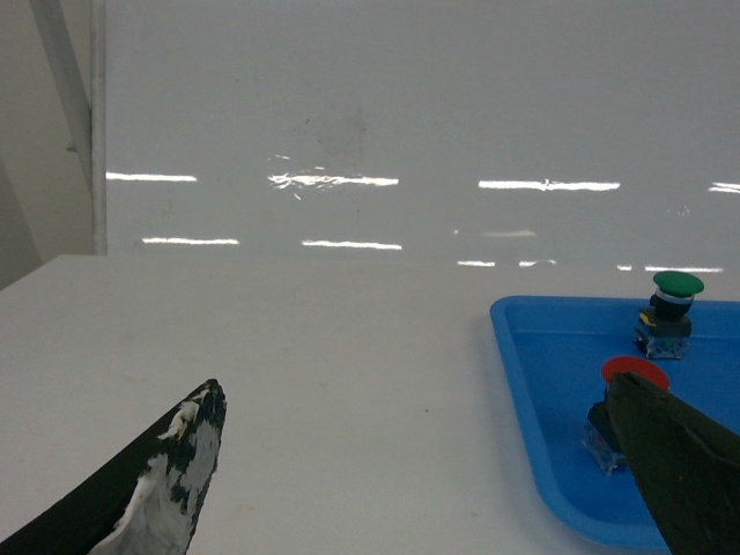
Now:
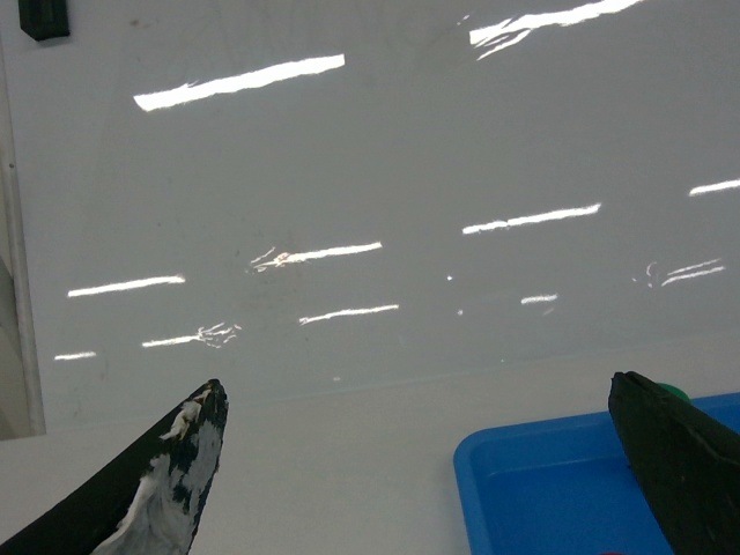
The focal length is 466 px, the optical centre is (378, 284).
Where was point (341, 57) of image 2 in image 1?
out of view
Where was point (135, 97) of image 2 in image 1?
out of view
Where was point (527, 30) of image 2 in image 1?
out of view
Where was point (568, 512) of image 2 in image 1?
[579, 363]
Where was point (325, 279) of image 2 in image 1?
[385, 159]
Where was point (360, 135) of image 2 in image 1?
[442, 28]
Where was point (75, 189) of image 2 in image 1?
[160, 30]
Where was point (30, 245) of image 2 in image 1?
[111, 78]
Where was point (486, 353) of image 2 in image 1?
[517, 251]
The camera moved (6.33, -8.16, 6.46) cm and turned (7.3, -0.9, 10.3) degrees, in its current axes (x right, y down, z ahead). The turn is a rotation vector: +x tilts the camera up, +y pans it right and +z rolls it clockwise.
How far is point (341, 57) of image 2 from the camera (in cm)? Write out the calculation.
Match in image 1: out of view, so can't triangulate
Depth ≈ 59.6 cm
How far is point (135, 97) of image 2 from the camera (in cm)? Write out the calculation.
Match in image 1: out of view, so can't triangulate
Depth ≈ 61.9 cm
